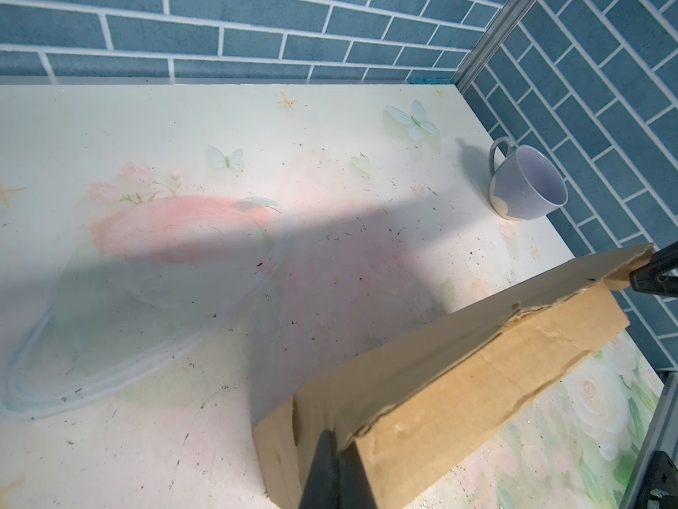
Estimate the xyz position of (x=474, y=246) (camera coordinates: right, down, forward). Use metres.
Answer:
(0.221, -0.009, 0.473)

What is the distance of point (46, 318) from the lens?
21.8 centimetres

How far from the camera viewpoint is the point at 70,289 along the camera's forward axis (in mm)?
233

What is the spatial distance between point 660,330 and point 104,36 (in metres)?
1.00

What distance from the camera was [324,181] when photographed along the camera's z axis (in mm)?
400

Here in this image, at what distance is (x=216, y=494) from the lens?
209 mm

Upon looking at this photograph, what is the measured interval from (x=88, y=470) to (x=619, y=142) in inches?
33.80

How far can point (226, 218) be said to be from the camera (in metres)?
0.32

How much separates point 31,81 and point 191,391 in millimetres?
356

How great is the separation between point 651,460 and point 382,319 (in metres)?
0.49

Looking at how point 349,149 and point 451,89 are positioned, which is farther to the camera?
point 451,89

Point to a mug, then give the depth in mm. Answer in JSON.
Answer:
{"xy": [528, 184], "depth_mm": 465}

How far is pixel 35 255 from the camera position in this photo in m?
0.23

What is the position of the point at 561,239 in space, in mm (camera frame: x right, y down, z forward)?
(460, -26, 600)

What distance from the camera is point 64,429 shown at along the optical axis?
7.59 inches

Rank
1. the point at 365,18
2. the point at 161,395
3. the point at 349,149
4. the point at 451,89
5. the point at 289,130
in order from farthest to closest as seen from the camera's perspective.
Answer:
the point at 451,89
the point at 365,18
the point at 349,149
the point at 289,130
the point at 161,395

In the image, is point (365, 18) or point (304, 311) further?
point (365, 18)

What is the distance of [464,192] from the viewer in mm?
529
